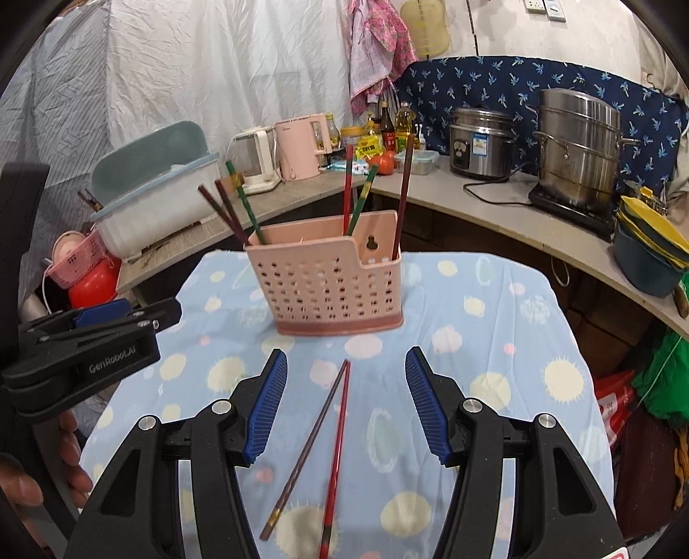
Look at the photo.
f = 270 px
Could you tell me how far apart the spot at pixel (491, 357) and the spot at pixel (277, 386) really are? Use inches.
Roughly 11.2 inches

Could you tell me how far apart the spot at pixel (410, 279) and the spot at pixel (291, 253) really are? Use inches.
Roughly 8.4 inches

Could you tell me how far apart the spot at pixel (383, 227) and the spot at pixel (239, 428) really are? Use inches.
Roughly 11.9 inches

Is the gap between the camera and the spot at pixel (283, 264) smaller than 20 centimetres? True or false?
False

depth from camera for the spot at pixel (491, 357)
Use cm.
Roughly 29.0 centimetres

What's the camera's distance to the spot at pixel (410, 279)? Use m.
Roughly 0.427 metres

